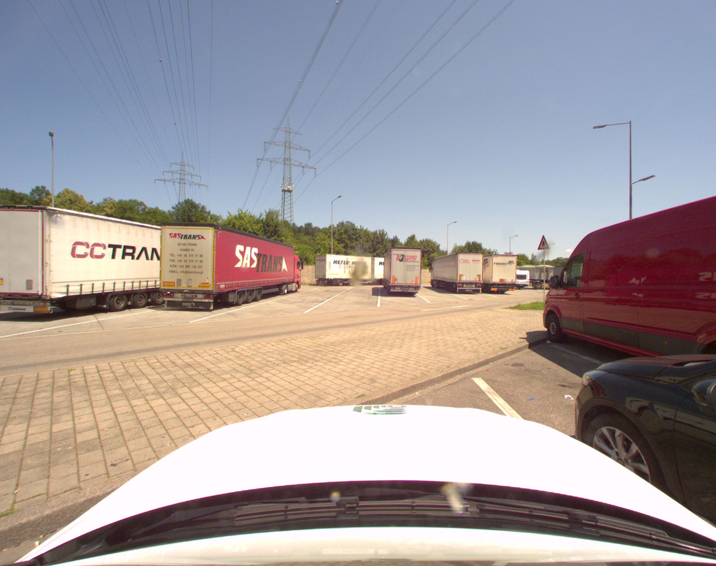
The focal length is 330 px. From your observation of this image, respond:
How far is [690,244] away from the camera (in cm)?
403

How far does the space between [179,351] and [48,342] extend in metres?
5.00

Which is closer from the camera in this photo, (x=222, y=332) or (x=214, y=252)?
(x=222, y=332)

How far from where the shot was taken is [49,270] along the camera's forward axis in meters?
12.2

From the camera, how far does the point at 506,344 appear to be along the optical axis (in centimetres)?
717

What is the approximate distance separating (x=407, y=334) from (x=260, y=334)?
13.2ft

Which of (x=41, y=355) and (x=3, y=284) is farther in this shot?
(x=3, y=284)

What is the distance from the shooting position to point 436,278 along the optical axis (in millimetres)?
42723

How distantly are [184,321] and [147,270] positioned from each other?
18.7ft

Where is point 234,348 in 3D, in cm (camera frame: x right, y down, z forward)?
(-245, 129, 676)

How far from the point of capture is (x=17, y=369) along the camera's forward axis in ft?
19.4

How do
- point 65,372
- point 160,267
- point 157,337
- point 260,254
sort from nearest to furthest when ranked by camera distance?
point 65,372 < point 157,337 < point 160,267 < point 260,254

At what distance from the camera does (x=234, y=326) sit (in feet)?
37.1

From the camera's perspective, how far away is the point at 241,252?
1815 centimetres

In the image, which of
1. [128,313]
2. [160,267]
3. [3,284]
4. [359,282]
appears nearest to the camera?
[3,284]

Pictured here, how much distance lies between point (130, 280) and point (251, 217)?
3230 cm

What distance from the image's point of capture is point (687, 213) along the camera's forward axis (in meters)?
4.14

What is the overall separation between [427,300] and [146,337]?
58.6 ft

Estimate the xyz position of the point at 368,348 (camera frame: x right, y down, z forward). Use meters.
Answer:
(0.24, 1.32, 6.77)

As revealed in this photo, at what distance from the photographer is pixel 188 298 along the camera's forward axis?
621 inches

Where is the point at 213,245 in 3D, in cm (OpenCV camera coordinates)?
(-650, -168, 1535)

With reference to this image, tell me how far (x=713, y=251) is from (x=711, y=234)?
0.22 m
